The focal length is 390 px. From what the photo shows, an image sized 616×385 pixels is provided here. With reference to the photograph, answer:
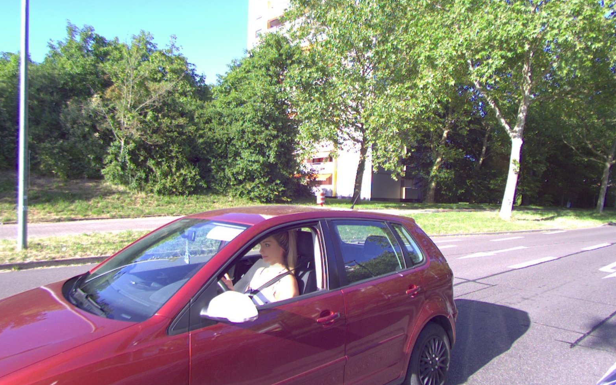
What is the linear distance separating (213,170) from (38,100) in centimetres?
973

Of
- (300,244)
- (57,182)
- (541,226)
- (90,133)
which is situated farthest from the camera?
(541,226)

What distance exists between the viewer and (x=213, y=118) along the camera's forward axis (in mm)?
22460

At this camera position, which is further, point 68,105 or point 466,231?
point 68,105

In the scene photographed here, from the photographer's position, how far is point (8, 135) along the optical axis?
17.6 meters

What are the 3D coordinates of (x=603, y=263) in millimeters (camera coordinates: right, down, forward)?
(7255, 1682, 9992)

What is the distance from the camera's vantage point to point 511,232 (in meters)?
18.4

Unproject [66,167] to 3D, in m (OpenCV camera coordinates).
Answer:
(-11.50, -1.17, 17.99)

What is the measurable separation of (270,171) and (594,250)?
15.8m

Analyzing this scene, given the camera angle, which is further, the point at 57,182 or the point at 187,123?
the point at 187,123

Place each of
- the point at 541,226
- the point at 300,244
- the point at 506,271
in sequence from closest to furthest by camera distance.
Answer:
1. the point at 300,244
2. the point at 506,271
3. the point at 541,226

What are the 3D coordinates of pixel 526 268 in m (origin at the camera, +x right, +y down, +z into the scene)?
(4.92, 1.67, 9.08)

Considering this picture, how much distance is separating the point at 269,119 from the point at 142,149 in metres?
7.32

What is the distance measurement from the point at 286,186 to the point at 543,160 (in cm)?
4080

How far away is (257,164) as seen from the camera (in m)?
21.7

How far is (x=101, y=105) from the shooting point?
60.2 feet

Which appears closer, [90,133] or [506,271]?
[506,271]

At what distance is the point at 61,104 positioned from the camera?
20.6 meters

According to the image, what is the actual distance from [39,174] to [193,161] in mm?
7628

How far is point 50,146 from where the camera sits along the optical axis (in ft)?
58.2

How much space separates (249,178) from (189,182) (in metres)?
3.59

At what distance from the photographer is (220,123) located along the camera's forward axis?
22661 mm

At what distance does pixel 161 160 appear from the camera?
20037mm
